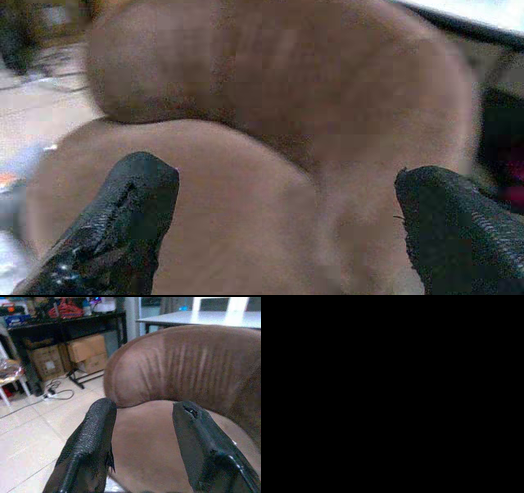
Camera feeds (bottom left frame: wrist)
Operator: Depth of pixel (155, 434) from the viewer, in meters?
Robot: 0.659 m.
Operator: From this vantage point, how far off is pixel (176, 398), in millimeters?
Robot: 894 mm.
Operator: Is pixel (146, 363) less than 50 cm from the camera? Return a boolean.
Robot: False
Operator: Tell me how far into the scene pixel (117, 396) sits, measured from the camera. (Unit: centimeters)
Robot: 83.5 cm.
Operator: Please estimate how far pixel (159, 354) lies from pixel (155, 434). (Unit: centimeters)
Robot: 42.0 cm.
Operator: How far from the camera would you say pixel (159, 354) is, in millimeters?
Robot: 860 mm.
